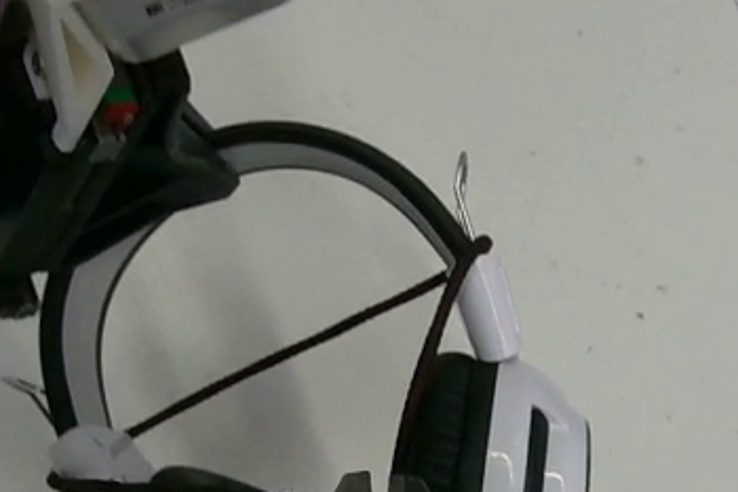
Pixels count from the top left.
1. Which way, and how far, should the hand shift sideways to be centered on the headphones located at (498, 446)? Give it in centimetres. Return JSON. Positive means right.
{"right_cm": 3.7}
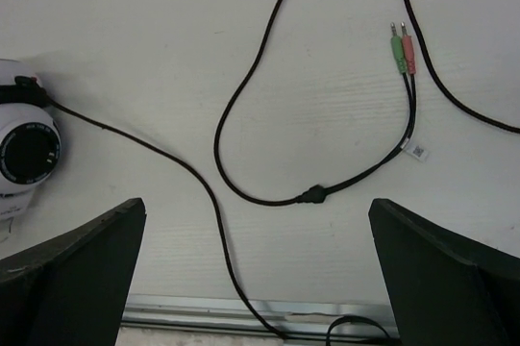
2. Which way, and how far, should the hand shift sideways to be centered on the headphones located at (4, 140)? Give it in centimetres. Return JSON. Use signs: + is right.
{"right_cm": -24.3}
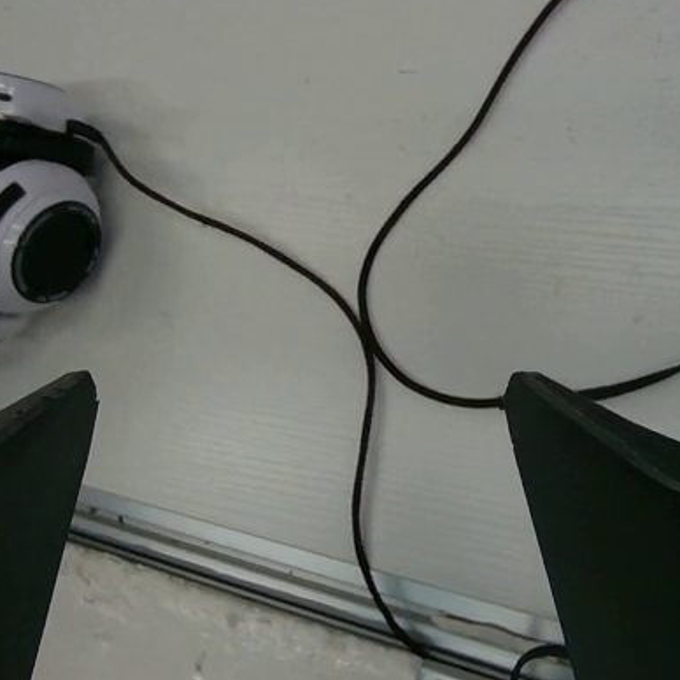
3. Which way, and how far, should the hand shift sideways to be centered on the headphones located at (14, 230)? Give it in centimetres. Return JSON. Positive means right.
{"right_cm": -15.9}
